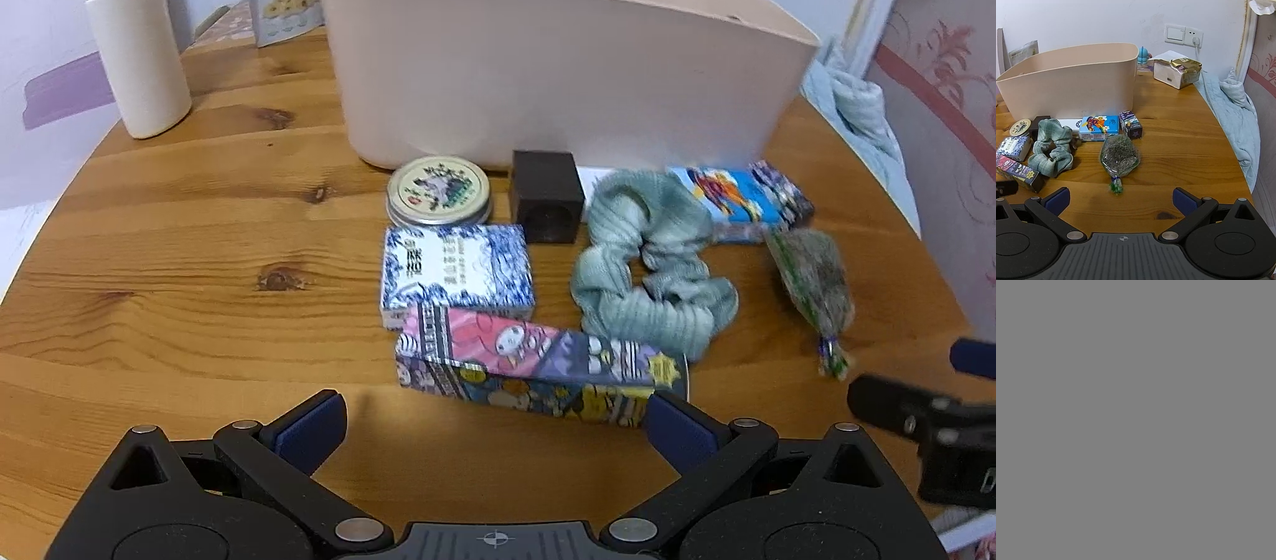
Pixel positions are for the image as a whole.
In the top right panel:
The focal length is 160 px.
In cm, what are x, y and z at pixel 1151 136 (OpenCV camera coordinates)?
(2.7, -0.6, 27.9)

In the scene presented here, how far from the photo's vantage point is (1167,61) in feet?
1.358

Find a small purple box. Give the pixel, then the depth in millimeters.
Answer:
(1131,124), 264 millimeters

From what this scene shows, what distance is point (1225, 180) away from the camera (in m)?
0.217

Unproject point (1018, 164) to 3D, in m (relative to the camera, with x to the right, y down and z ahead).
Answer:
(-0.176, 0.034, 0.191)

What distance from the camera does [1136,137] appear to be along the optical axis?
271 millimetres

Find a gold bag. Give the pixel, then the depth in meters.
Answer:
[1178,72], 0.403 meters

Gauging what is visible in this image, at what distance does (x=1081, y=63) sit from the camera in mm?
390

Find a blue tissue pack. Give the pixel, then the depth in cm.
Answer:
(1099,127), 25.8 cm

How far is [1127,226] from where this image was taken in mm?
167

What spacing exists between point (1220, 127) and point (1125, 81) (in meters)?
0.218

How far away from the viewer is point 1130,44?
351mm

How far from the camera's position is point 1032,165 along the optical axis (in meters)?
0.199

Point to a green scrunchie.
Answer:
(1053,146)

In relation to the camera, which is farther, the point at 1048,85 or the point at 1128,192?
the point at 1048,85

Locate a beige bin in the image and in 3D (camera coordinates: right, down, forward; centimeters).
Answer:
(1073,82), at (-9.8, -9.4, 23.2)

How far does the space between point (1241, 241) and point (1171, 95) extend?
39.1 centimetres

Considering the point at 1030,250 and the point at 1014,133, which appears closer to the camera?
the point at 1030,250

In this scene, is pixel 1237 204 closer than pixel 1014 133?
Yes

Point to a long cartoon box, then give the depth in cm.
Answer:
(1017, 172), 18.1 cm

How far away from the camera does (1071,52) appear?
36.7cm

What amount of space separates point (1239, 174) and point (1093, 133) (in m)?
0.253

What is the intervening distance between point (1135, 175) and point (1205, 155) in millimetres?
126
